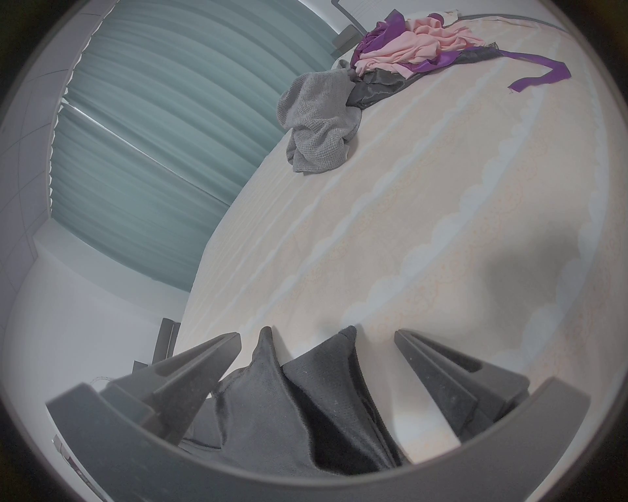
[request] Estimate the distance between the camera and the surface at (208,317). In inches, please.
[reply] 14.8
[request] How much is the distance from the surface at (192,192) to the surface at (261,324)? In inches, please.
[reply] 65.3
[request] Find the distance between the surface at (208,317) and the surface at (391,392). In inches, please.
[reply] 17.5
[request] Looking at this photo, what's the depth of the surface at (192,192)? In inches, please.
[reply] 51.5
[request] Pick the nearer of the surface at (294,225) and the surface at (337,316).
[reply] surface at (337,316)
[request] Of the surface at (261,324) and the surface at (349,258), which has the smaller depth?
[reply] surface at (349,258)
